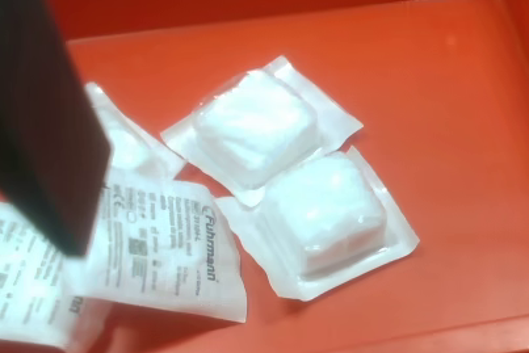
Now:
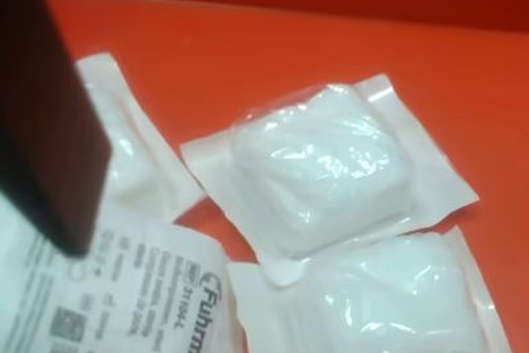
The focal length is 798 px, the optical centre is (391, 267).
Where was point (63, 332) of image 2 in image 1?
[136, 251]
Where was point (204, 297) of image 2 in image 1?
[207, 220]
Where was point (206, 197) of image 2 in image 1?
[187, 162]
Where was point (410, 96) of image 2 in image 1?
[303, 67]
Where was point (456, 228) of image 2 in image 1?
[352, 147]
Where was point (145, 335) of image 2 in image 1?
[180, 247]
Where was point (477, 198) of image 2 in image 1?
[362, 125]
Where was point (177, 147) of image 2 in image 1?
[158, 135]
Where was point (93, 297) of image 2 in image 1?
[145, 229]
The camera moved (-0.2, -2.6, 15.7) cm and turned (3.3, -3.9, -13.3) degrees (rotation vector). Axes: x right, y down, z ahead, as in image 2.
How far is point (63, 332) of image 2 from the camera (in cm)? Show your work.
Match in image 1: (136, 251)
Lens distortion: small
Corrected for the turn = (136, 251) rotated by (-3.3, 3.9, 13.3) degrees = (200, 246)
Parallax in x = 200 - 63 = 137 px
Pixels from centre = 200 - 391 = -191 px
Depth = (focal length * move right - pixels from centre * move ahead) / parallax = (798 * (-0.2) - (-191) * 15.7) / 137 = (-159.6 - (-2998.7)) / 137 = 2839.1 / 137 = 20.7 cm
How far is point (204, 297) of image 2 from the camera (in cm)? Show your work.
Match in image 1: (207, 220)
Lens distortion: small
Corrected for the turn = (207, 220) rotated by (-3.3, 3.9, 13.3) degrees = (274, 232)
Parallax in x = 274 - 204 = 70 px
Pixels from centre = 274 - 391 = -117 px
Depth = (focal length * move right - pixels from centre * move ahead) / parallax = (798 * (-0.2) - (-117) * 15.7) / 70 = (-159.6 - (-1836.9)) / 70 = 1677.3 / 70 = 24.0 cm
